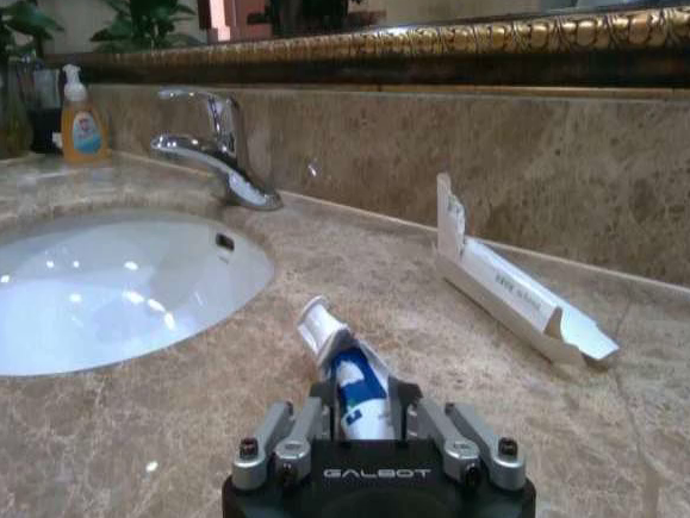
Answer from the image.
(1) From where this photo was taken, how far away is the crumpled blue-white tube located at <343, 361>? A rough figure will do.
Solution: 9 inches
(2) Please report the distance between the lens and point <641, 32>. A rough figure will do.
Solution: 13 inches
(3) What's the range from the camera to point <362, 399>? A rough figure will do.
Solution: 8 inches
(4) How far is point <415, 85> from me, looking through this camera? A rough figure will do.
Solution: 19 inches
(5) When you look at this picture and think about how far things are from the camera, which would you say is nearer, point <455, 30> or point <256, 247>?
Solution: Point <455, 30>
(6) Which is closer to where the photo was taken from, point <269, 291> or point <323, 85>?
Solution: Point <269, 291>
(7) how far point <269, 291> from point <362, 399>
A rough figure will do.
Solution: 7 inches
